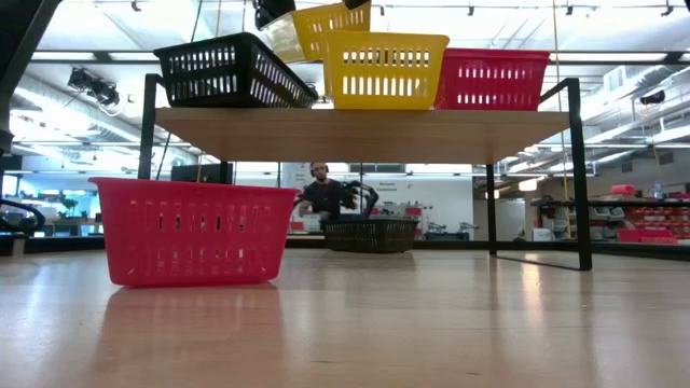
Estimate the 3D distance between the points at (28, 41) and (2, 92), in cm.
6.8
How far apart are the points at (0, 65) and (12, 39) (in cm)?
3.3
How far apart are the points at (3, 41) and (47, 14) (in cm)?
6.7
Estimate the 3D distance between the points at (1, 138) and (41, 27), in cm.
14.4
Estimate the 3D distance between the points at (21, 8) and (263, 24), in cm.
32.1
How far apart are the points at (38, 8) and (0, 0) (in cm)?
3.3
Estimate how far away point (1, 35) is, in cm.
39.4
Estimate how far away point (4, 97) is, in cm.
41.2
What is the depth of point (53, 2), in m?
0.437
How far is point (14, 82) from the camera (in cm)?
42.1
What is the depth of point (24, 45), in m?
0.413
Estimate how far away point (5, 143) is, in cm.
42.1
